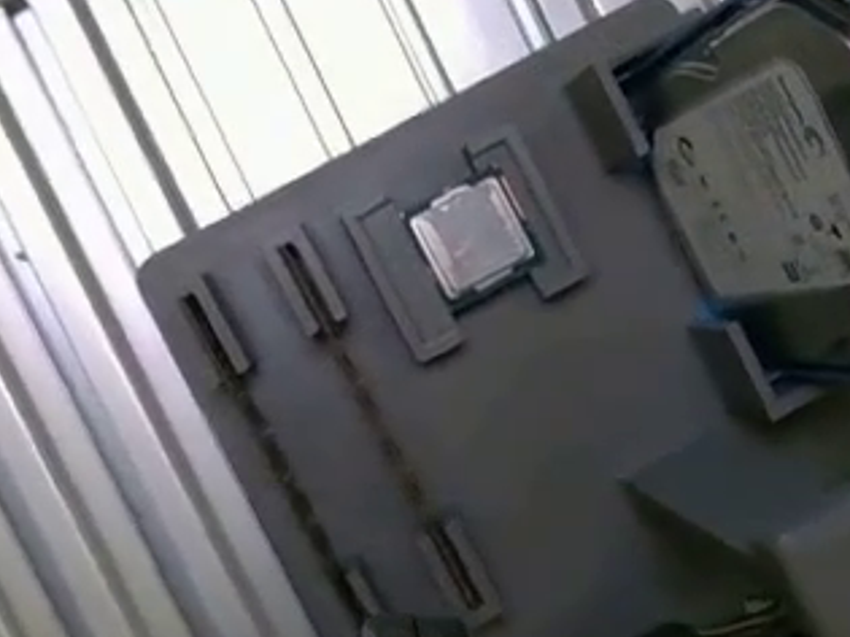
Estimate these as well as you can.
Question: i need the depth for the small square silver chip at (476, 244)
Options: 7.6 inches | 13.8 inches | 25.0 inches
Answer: 13.8 inches

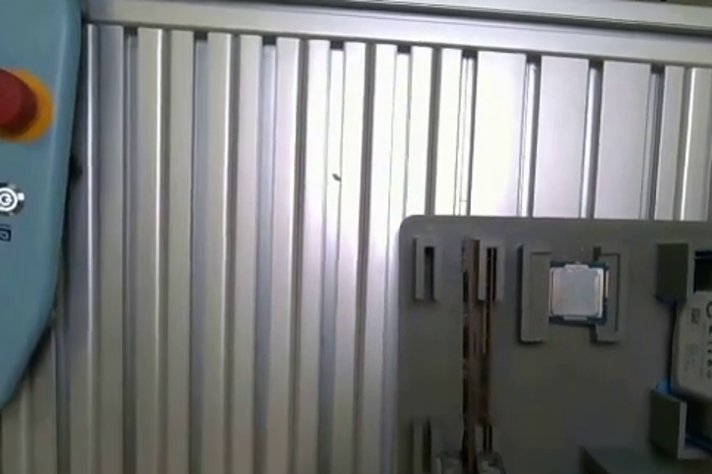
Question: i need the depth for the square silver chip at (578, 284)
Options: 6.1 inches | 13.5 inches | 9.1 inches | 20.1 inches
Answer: 13.5 inches

